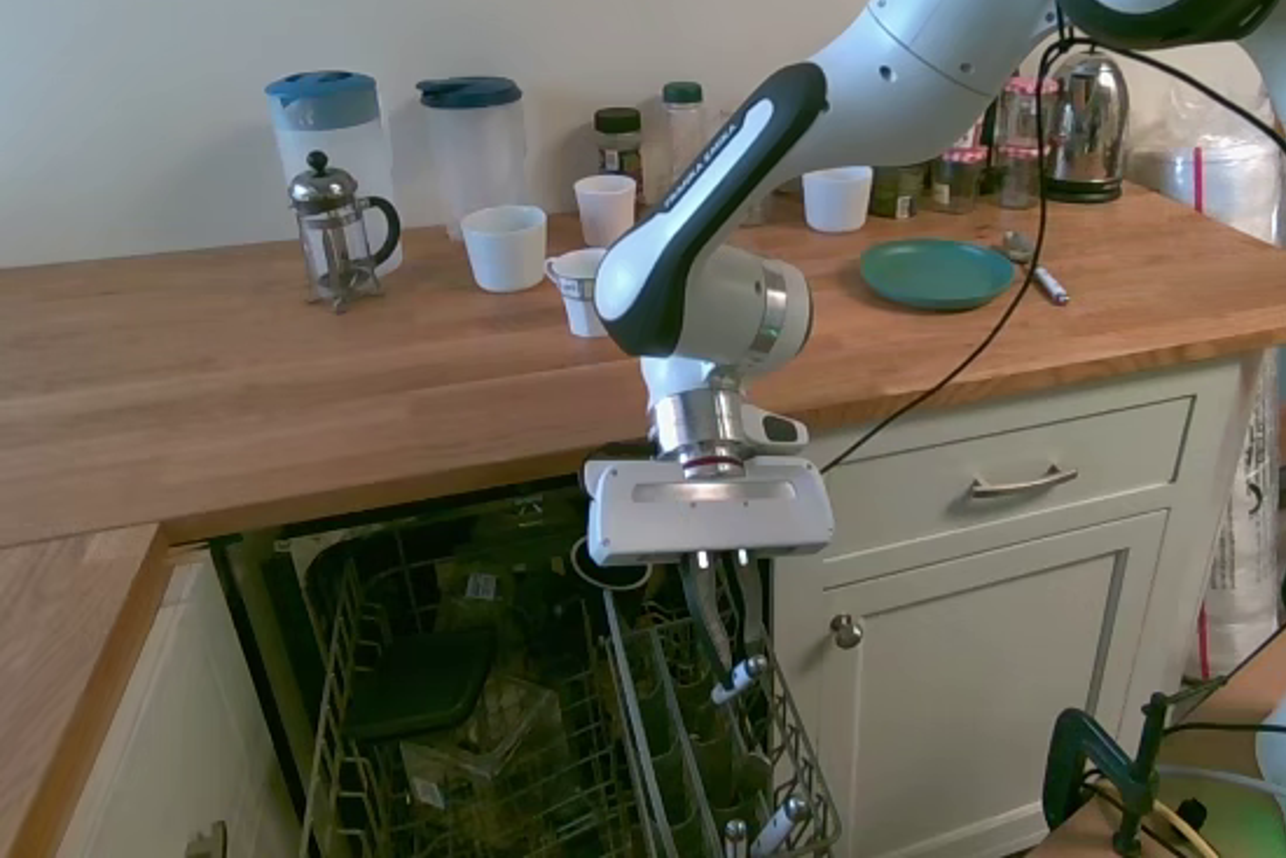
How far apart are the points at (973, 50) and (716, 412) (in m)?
0.342
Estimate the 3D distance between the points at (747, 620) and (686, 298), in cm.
25.0
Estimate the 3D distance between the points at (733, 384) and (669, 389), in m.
0.053
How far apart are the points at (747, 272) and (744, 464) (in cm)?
17.0
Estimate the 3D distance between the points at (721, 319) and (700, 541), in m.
0.174
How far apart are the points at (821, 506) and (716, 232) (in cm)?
26.0
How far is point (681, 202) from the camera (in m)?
0.669
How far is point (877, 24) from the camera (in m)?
0.617
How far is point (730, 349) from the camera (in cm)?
72.0
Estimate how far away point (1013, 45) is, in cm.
60.4
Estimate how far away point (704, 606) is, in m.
0.710
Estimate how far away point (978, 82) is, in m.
0.613
